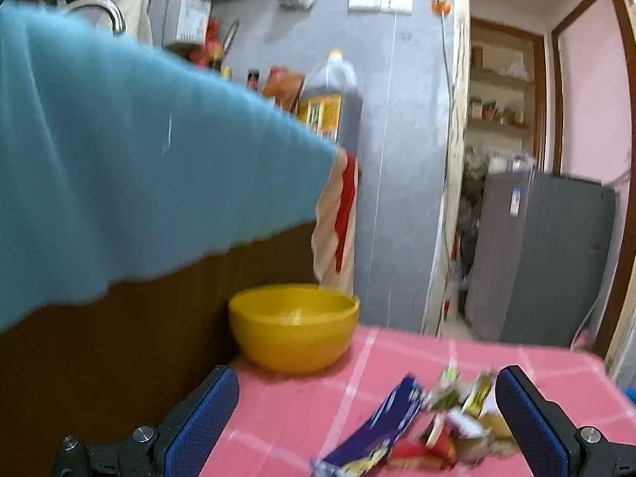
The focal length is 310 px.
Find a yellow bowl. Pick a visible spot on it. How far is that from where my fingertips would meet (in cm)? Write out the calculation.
Where the fingertips would meet: at (363, 360), depth ~ 13.1 cm
Yellow bowl: at (286, 328), depth ~ 24.9 cm
Forward = object depth - fingertip depth = 24.9 - 13.1 = 11.8 cm
Right of the fingertips ~ -6.5 cm
Down from the fingertips ~ 0.5 cm
Distance = sqrt(forward**2 + right**2 + down**2) = sqrt(11.8**2 + (-6.5)**2 + 0.5**2) = 13.5 cm
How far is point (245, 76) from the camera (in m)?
0.665
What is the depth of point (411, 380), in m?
0.263
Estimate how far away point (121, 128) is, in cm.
7.3
